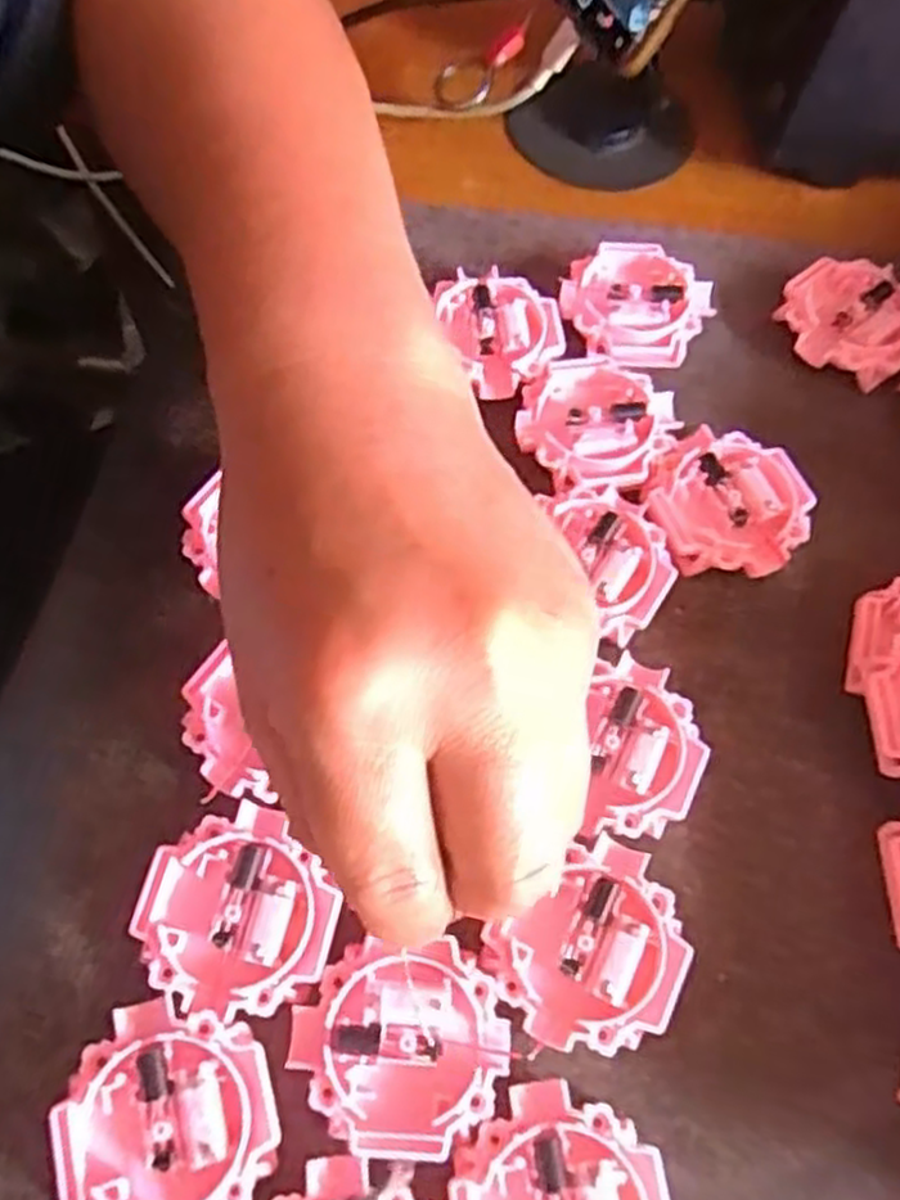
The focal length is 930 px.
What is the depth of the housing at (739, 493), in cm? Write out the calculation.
Endpoints: (641, 501), (816, 501)
Actual size: about 6.0 cm
Apparent size = 816 - 641 = 175 px
Distance from the camera = focal length * actual size / apparent size = 930 * 6.0 / 175 = 31.9 cm
